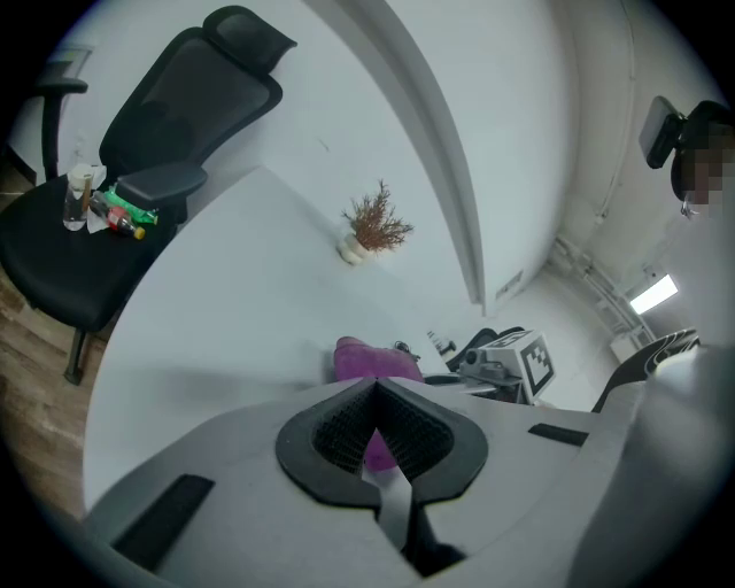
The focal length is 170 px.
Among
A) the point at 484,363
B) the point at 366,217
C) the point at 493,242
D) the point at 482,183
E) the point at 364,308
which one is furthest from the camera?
the point at 493,242

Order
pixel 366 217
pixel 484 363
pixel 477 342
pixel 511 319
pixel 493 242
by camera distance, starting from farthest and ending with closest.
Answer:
pixel 511 319 → pixel 493 242 → pixel 477 342 → pixel 366 217 → pixel 484 363

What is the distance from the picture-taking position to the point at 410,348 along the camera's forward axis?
522 mm

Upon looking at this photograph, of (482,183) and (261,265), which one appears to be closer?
(261,265)

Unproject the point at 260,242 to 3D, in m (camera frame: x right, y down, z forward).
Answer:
(-0.182, -0.084, 0.253)

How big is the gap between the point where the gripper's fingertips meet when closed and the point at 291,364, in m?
0.110

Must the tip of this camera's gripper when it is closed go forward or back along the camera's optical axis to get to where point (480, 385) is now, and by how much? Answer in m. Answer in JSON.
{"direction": "forward", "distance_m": 0.047}

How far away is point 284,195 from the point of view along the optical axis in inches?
20.07

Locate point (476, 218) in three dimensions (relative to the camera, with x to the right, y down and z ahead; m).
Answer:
(0.712, -0.504, 1.009)

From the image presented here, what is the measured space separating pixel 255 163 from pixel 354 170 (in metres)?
0.422

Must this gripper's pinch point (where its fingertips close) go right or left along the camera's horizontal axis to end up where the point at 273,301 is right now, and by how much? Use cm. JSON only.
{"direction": "left", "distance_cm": 13.1}

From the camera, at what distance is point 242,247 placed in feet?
0.697

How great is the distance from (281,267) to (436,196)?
1.020 metres

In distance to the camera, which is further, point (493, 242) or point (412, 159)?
point (493, 242)

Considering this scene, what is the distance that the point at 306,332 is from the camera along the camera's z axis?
8.62 inches

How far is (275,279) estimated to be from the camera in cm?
23.3

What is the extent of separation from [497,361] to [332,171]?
2.790 feet

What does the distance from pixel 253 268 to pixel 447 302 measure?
6.871 ft

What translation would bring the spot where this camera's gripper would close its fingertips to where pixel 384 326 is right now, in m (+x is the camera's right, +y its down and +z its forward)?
(0.031, 0.037, 0.357)

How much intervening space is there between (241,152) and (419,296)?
166.4 cm

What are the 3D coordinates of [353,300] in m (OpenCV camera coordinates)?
(-0.041, 0.016, 0.419)

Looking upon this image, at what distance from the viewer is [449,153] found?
0.714 meters

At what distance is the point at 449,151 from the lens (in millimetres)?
699

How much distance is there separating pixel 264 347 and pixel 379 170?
87.3 cm

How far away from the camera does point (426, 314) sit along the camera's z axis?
6.612ft

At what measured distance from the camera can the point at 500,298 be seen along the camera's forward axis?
2.266m

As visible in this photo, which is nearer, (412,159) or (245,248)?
(245,248)
